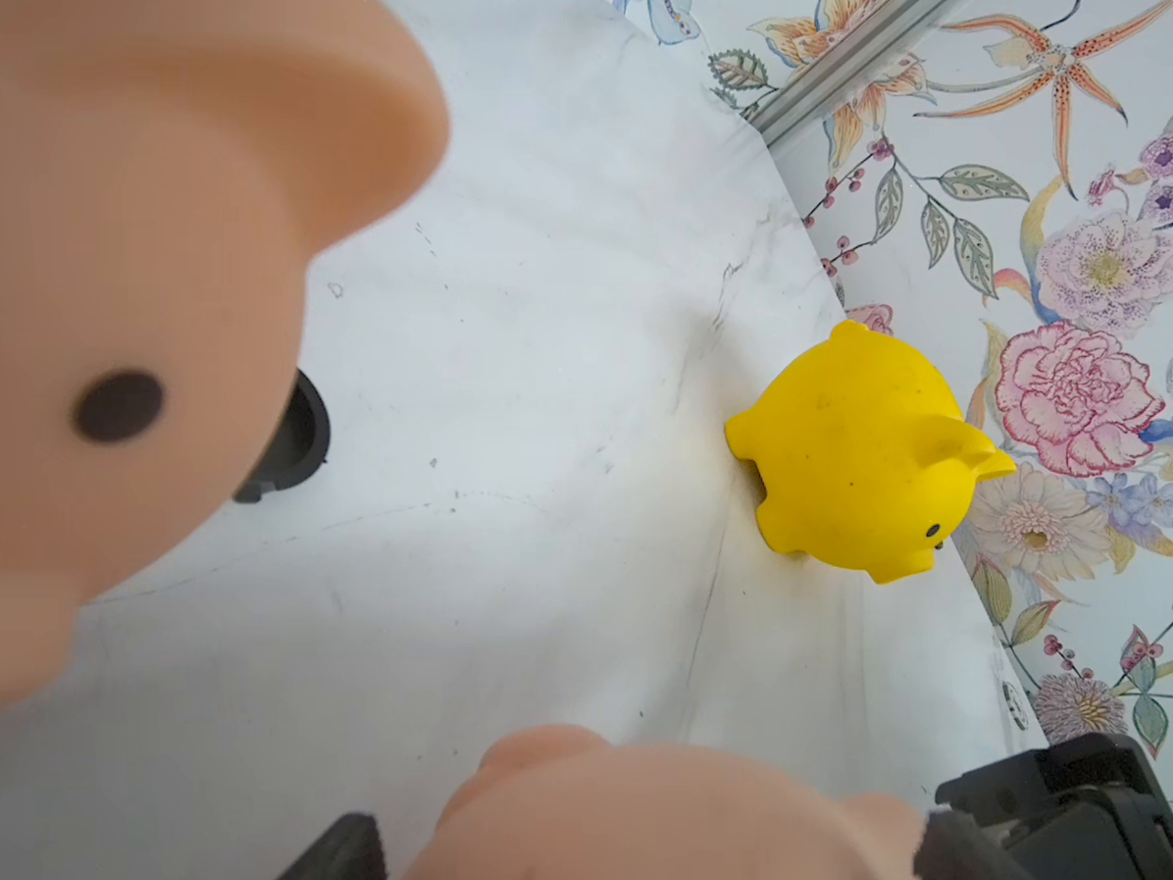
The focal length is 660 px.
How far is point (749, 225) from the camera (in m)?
0.546
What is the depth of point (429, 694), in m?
0.158
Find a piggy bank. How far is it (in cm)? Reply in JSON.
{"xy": [860, 440], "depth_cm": 29.6}
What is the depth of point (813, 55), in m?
0.727
